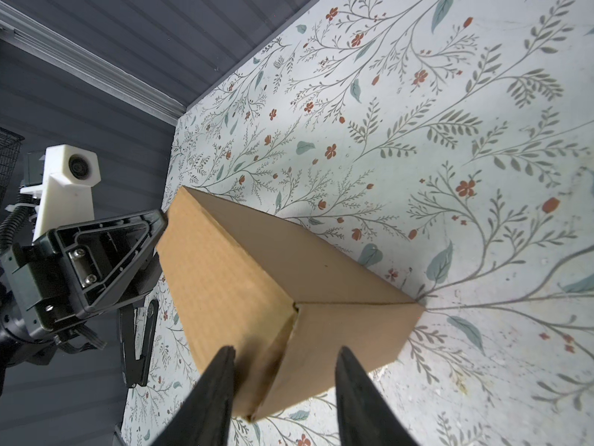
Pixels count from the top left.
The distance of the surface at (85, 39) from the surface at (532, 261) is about 78.6 cm.
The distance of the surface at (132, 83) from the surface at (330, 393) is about 74.4 cm.
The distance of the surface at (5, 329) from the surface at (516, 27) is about 46.5 cm.
